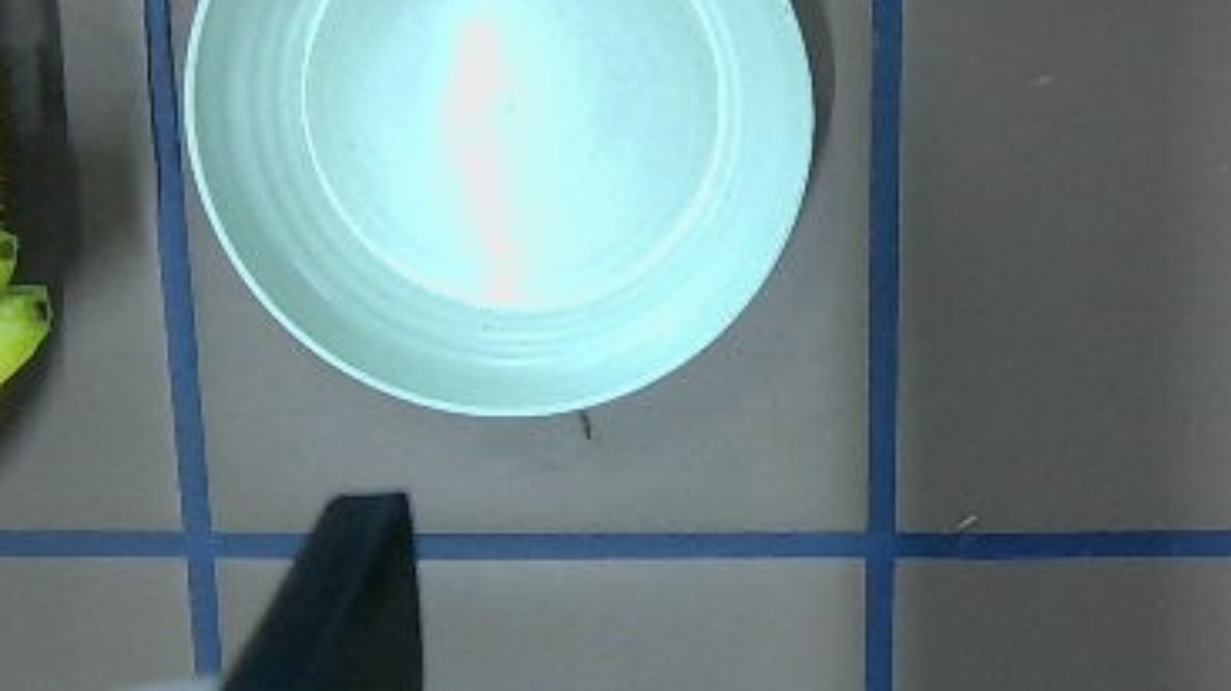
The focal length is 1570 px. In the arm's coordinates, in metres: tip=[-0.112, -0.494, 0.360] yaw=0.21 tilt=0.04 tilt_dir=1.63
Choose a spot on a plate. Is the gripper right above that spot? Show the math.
Plate: pixel (501, 78)
Going straight down, the gripper lands at: (826, 70)
Offset right in the image ~ -0.106 m
Offset up in the image ~ -0.001 m
Image right, in the arm's axes = (cos(yaw), sin(yaw)) = (cos(0.21), sin(0.21)) = (0.978, 0.208)
Image up, in the arm's axes = (-sin(yaw), cos(yaw)) = (-0.208, 0.978)
Move = offset right * image right + offset up * image up = -0.106 * (0.978, 0.208) + (-0.001) * (-0.208, 0.978) = (-0.103, -0.023) m
Target = tip + move = (-0.112, -0.494) + (-0.103, -0.023) = (-0.215, -0.517) m
Length of the move = sqrt((-0.103)**2 + (-0.023)**2) = 0.106 m
Lined up (within 0.02 m)? 0.106 >= 0.02, so no
